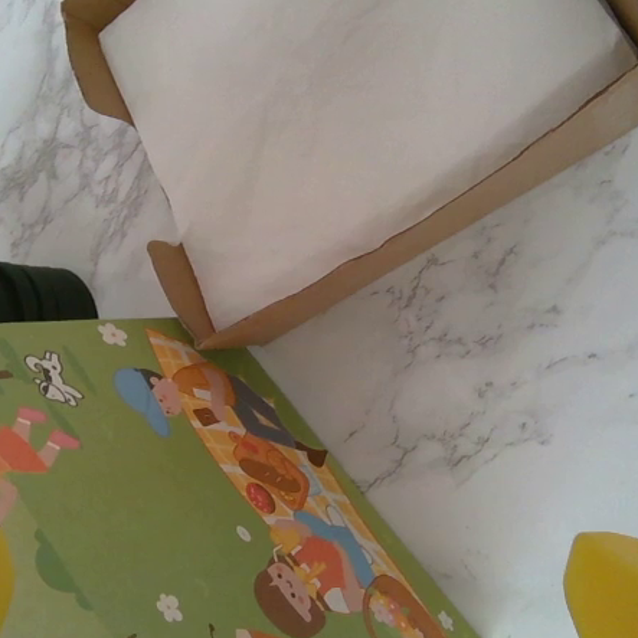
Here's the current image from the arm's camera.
<question>Compute the lateral displacement of the shallow brown cardboard box seen at (501,177) from the center of the fingertips. No need to be exact.</question>
<answer>3 inches right</answer>
<question>How far in front of the end effector tip, along its axis, is the shallow brown cardboard box seen at (501,177)? No need to be exact.</question>
<answer>approximately 5 inches</answer>
